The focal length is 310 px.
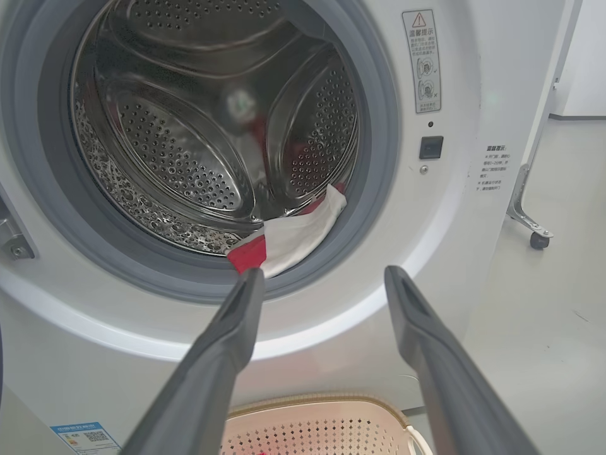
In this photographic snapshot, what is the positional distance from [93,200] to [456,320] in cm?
44.8

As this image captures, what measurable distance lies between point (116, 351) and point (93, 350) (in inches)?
0.98

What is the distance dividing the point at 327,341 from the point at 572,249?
1.025 metres

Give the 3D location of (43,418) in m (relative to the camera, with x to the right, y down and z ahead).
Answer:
(-0.346, 0.253, 0.399)

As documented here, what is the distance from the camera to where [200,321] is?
363 mm

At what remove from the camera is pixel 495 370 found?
0.623 meters

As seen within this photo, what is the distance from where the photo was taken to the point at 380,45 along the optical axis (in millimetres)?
253

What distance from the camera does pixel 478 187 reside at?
309 millimetres

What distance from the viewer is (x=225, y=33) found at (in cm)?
50.1

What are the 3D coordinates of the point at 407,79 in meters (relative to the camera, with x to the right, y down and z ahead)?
(0.091, -0.128, 0.267)

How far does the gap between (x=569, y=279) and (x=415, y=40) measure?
37.62 inches

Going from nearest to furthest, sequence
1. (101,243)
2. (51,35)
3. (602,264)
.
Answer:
1. (51,35)
2. (101,243)
3. (602,264)

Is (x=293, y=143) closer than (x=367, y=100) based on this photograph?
No

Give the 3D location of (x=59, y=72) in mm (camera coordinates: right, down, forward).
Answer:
(-203, -129, 265)

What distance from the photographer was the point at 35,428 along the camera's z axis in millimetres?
436

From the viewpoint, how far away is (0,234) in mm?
274

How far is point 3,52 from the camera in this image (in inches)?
8.85

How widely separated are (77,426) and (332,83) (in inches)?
26.17

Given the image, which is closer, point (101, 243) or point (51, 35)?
point (51, 35)

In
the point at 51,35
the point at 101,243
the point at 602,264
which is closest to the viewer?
the point at 51,35

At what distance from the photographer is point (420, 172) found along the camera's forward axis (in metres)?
0.309

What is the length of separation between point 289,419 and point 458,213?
0.357 metres

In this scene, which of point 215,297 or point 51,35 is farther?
point 215,297
